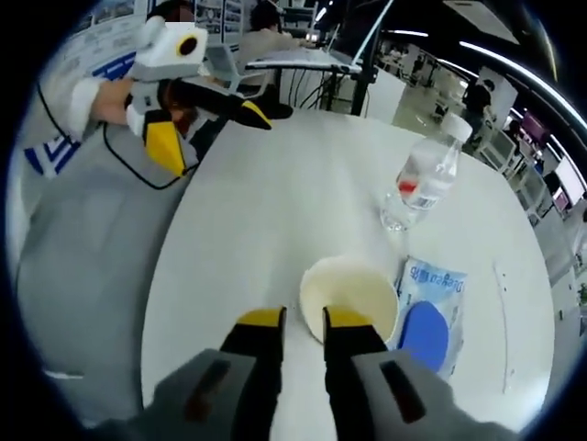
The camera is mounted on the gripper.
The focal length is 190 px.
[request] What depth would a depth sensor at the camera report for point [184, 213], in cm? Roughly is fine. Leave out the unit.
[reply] 23
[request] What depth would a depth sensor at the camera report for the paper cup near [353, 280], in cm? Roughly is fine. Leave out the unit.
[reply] 13
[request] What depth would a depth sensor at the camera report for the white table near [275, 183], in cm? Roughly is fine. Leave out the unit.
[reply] 28
